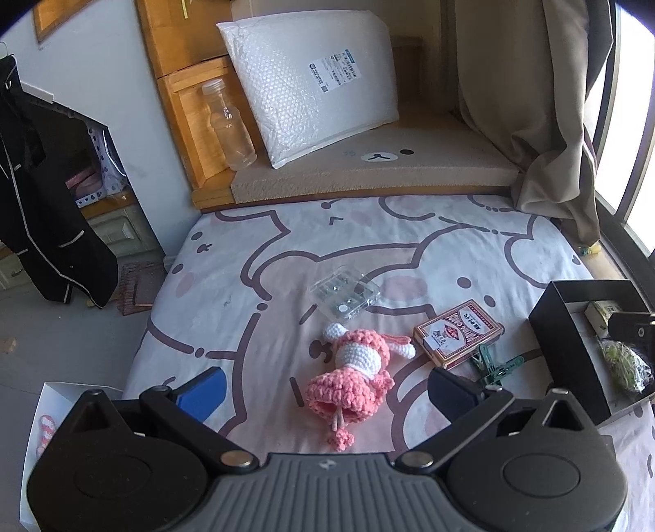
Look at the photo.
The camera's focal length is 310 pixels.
camera depth of the point at (240, 156): 52.7 centimetres.
deeper object, the point at (186, 294) vs the point at (398, 219): The point at (398, 219).
camera depth of the point at (244, 411): 29.8 centimetres.
